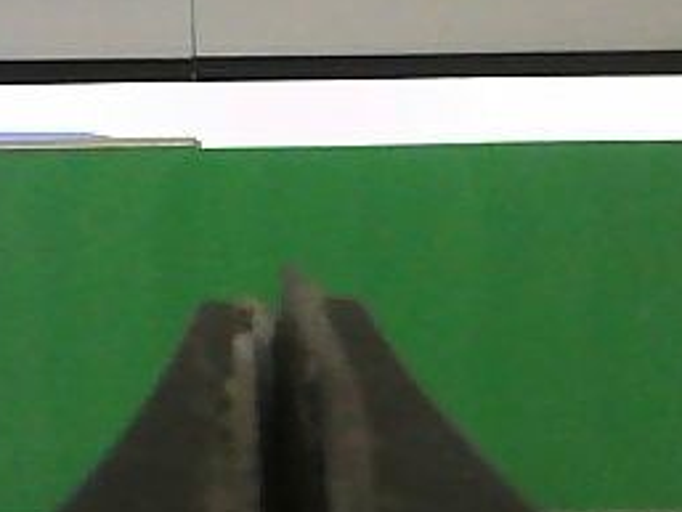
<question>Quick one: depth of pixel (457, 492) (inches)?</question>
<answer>About 3.4 in</answer>
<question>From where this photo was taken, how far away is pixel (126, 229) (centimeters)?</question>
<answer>About 35.3 cm</answer>
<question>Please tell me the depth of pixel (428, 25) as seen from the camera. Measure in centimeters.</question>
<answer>About 58.0 cm</answer>
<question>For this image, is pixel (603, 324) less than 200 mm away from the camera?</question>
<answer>No</answer>
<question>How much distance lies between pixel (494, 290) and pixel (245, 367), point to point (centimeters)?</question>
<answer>About 23.2 cm</answer>
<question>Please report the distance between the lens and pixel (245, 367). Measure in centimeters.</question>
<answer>About 10.4 cm</answer>
